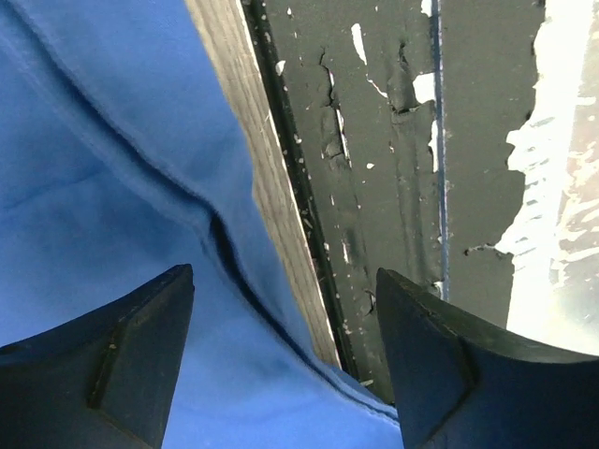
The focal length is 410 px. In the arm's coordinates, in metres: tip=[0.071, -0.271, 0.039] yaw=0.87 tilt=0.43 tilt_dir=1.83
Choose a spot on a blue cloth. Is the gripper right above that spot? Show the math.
Blue cloth: at (73, 164)
Going straight down, the gripper lands at: (268, 238)
Gap right in the image ≈ -0.066 m
Gap up in the image ≈ 0.041 m
Image right, in the arm's axes = (cos(yaw), sin(yaw)) = (cos(0.87), sin(0.87)) = (0.645, 0.764)
Image up, in the arm's axes = (-sin(yaw), cos(yaw)) = (-0.764, 0.645)
Move = gap right × image right + gap up × image up = -0.066 × (0.645, 0.764) + 0.041 × (-0.764, 0.645) = (-0.074, -0.024) m
Goal = tip + move = (0.071, -0.271) + (-0.074, -0.024) = (-0.003, -0.295) m
Length of the move = √((-0.074)² + (-0.024)²) = 0.078 m
Lined up (within 0.02 m)? 0.078 ≥ 0.02, so no
